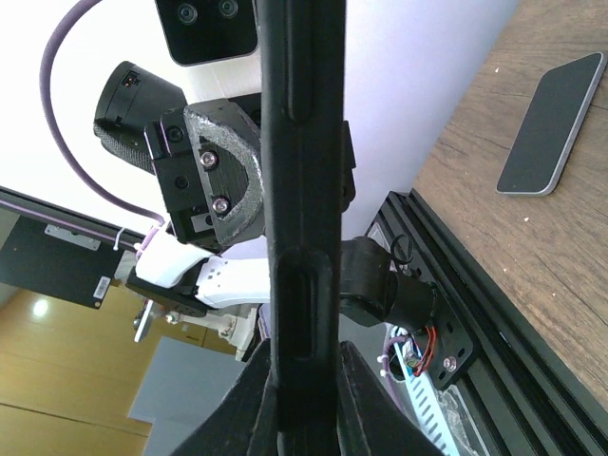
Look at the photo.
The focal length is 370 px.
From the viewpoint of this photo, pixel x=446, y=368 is 15 in away.
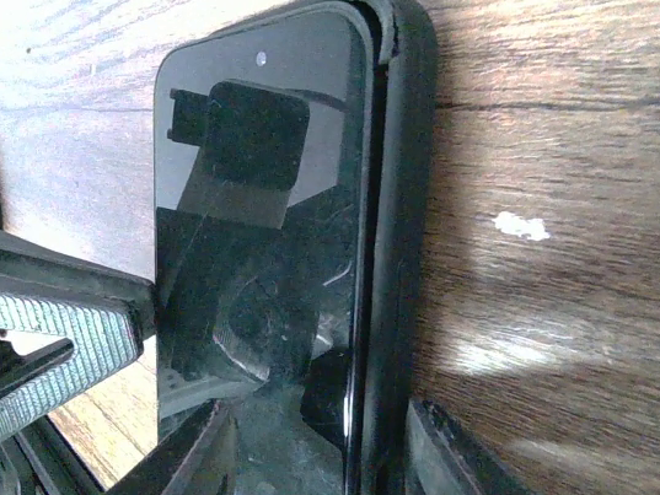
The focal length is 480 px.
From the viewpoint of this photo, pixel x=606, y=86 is 3 in away.
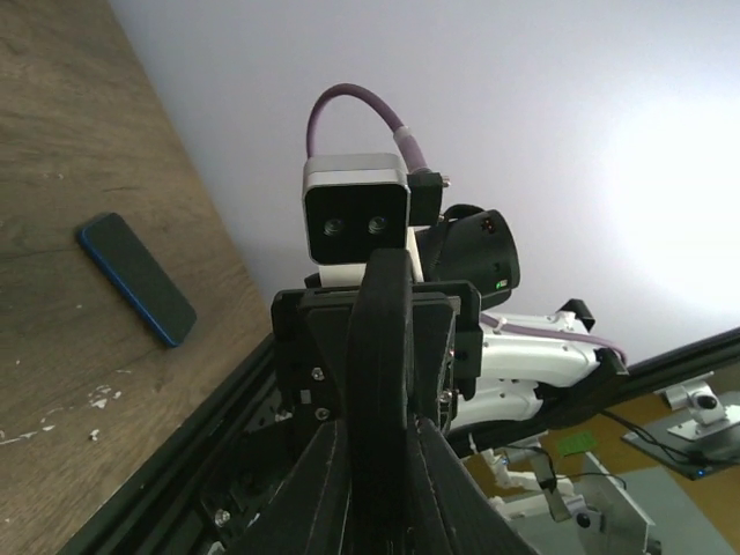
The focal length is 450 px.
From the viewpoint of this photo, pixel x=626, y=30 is 25 in away.
